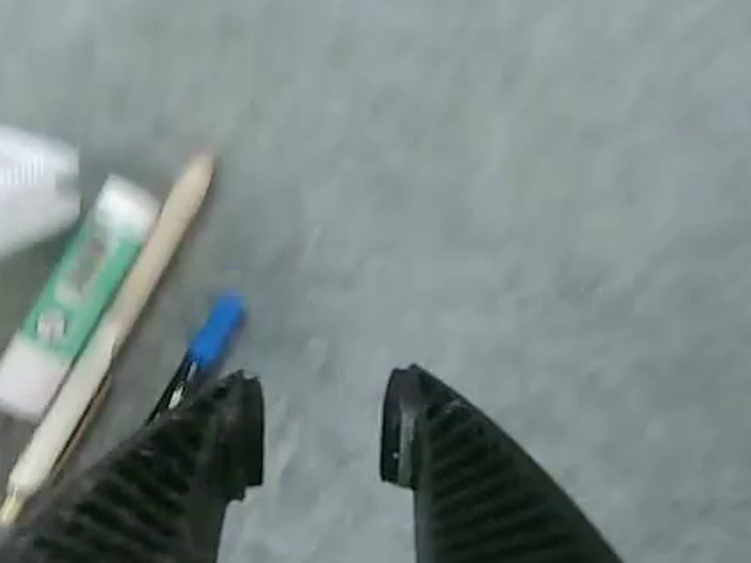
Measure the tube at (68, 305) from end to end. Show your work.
True size ~ 8.4 cm
Edge pixels: (6, 410), (140, 188)
Size in the image = sqrt((140 - 6)**2 + (410 - 188)**2) = 259 px
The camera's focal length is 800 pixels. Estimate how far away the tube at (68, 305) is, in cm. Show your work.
Distance from the camera = focal length * true size / size in the image = 800 * 8.4 / 259 = 25.9 cm
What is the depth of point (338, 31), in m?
0.288
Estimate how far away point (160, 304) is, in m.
0.278
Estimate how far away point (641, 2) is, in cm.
30.4
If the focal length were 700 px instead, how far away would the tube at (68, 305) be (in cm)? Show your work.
Distance from the camera = focal length * true size / size in the image = 700 * 8.4 / 259 = 22.7 cm
